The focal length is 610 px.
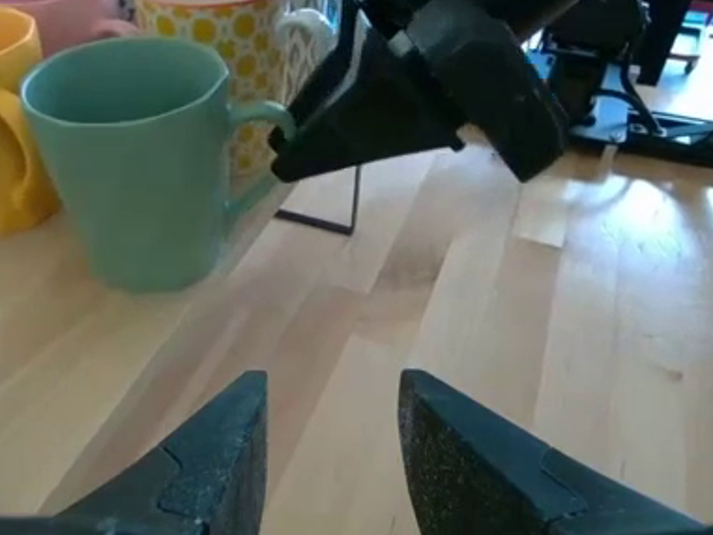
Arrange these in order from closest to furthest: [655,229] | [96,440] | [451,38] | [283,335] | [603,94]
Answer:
[451,38]
[96,440]
[283,335]
[655,229]
[603,94]

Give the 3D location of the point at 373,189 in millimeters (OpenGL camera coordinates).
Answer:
(15, 79, -630)

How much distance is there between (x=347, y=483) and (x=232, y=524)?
0.33 m

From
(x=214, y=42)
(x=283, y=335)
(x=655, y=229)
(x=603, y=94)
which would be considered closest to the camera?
(x=214, y=42)

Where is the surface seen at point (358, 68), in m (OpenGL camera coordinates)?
(0.000, 0.075, -0.234)

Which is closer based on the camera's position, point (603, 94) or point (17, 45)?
point (17, 45)

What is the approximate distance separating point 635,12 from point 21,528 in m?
0.68

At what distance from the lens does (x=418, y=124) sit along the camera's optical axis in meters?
0.25

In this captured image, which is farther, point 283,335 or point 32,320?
point 283,335

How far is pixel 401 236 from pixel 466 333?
0.418ft

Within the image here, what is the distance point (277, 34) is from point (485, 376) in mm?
279

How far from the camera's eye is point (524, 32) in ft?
0.81

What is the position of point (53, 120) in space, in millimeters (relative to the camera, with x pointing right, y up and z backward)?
(-116, 56, -220)

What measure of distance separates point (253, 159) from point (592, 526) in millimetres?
327

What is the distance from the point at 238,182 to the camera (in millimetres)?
358

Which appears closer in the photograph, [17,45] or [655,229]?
[17,45]

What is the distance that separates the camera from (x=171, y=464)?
6.6cm

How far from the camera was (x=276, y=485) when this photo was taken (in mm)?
378

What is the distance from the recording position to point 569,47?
2.191 feet

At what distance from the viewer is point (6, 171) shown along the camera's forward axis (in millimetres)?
290

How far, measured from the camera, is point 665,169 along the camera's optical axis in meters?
0.68

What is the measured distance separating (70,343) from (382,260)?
327 mm

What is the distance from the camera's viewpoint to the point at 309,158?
26.0 cm
